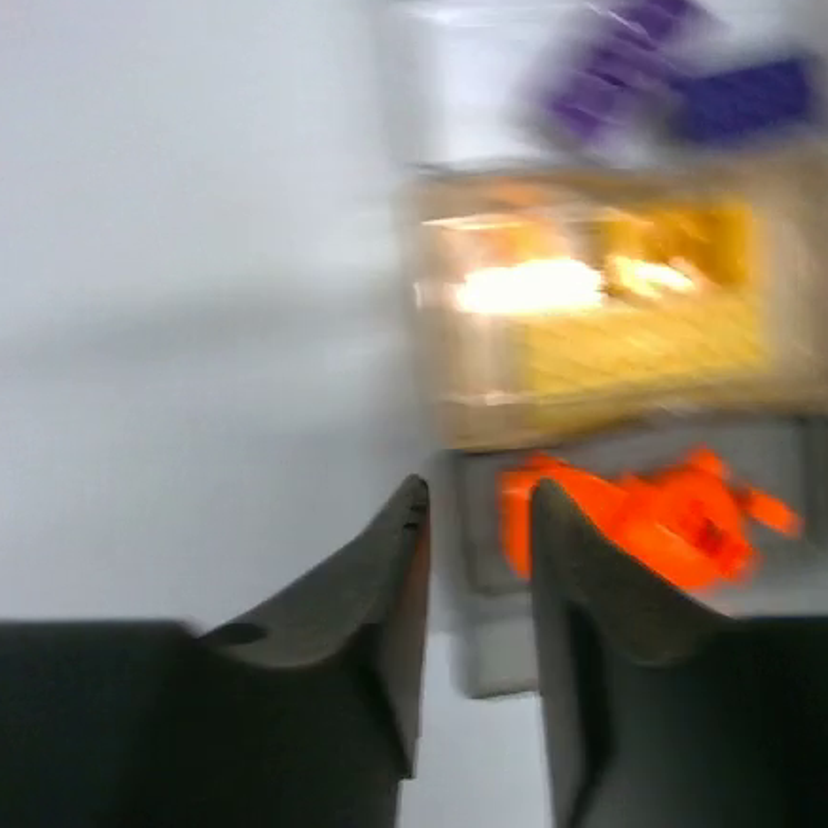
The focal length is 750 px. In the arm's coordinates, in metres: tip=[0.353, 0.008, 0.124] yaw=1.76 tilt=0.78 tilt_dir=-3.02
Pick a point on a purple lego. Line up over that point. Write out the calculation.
Purple lego: pixel (734, 107)
Going straight down, the gripper lands at: (460, 417)
Offset right in the image ≈ 0.096 m
Offset up in the image ≈ 0.109 m
Image right, in the arm's axes = (cos(yaw), sin(yaw)) = (cos(1.76), sin(1.76)) = (-0.188, 0.982)
Image up, in the arm's axes = (-sin(yaw), cos(yaw)) = (-0.982, -0.188)
Move = offset right * image right + offset up * image up = 0.096 * (-0.188, 0.982) + 0.109 * (-0.982, -0.188) = (-0.125, 0.074) m
Goal = tip + move = (0.353, 0.008) + (-0.125, 0.074) = (0.228, 0.082) m
Distance to move = sqrt((-0.125)^2 + 0.074^2) = 0.145 m
Lined up before moving (within 0.02 m)? 0.145 >= 0.02, so no
